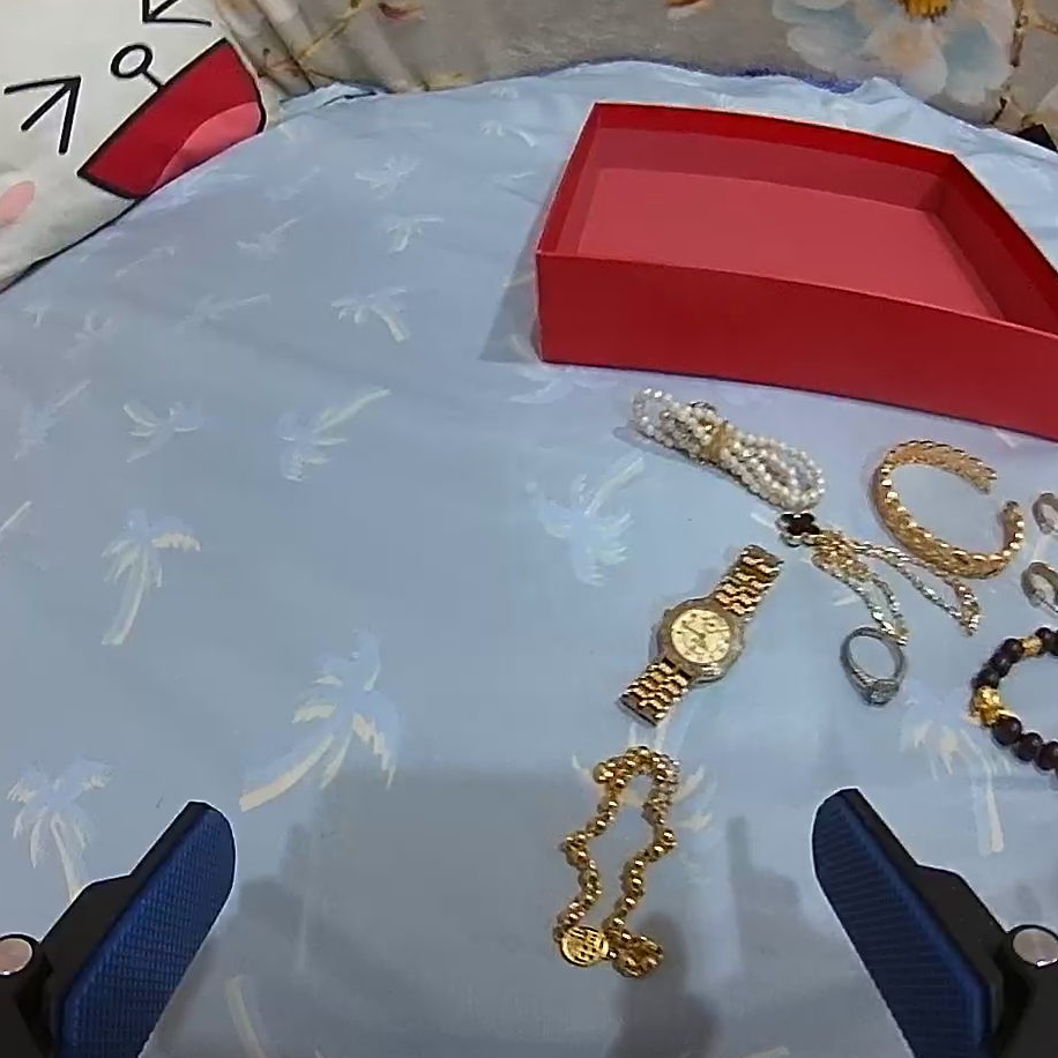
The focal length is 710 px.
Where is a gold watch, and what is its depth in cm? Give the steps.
Location: (699, 632)
Endpoints: (667, 610), (737, 656)
Apparent size = √((737 - 667)² + (656 - 610)²) = 84 px
Real size ≈ 2.3 cm
Depth = focal length · real size / apparent size = 710 · 2.3 / 84 = 19.4 cm
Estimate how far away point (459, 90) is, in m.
0.503
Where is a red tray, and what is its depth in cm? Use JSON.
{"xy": [705, 241], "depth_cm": 33.6}
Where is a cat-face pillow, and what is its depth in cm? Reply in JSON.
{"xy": [38, 90], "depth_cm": 33.3}
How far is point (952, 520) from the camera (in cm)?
21.4
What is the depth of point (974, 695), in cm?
17.4
